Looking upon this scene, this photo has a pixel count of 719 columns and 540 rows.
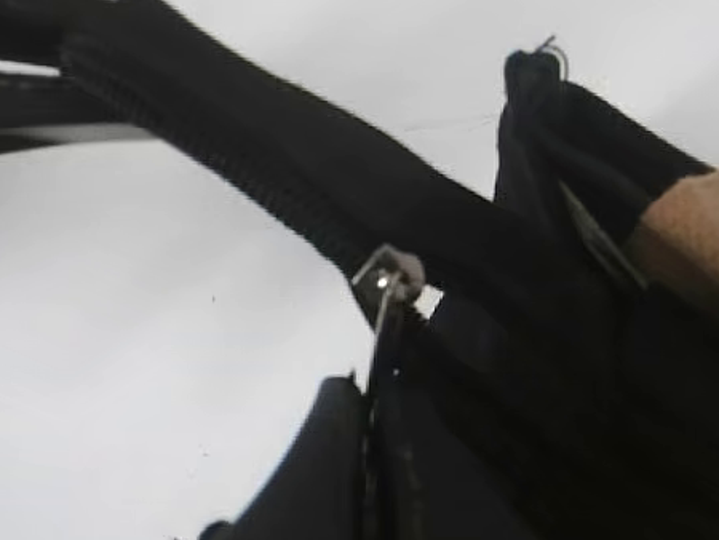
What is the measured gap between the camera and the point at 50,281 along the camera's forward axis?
36.0 centimetres

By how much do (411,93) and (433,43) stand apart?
2.4 centimetres

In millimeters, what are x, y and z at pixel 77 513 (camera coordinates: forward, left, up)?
(335, 118, -103)

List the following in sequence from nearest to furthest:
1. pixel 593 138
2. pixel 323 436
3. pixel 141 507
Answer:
pixel 323 436 < pixel 593 138 < pixel 141 507

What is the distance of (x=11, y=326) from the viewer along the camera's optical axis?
14.16 inches

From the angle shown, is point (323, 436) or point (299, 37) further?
point (299, 37)

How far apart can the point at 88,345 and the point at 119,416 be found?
3.5cm

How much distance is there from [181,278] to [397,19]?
148 millimetres

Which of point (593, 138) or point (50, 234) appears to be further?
point (50, 234)

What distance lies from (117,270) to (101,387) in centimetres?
5.1

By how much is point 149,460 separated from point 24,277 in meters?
0.10

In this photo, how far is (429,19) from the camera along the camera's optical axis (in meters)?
0.34

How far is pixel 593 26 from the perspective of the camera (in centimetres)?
32.5

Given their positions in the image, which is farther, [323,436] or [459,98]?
[459,98]

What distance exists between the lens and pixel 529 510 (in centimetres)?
13.2

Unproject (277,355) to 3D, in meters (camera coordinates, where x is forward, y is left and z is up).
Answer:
(0.328, 0.034, -0.036)

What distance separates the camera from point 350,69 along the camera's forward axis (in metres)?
0.35

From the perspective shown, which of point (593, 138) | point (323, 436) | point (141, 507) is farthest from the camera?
point (141, 507)

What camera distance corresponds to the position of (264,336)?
0.33 meters

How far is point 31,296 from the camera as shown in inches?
14.20

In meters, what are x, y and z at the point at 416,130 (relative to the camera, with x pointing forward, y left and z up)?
(0.334, -0.024, 0.060)

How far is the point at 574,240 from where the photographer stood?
5.71 inches

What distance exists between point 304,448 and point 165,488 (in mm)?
254
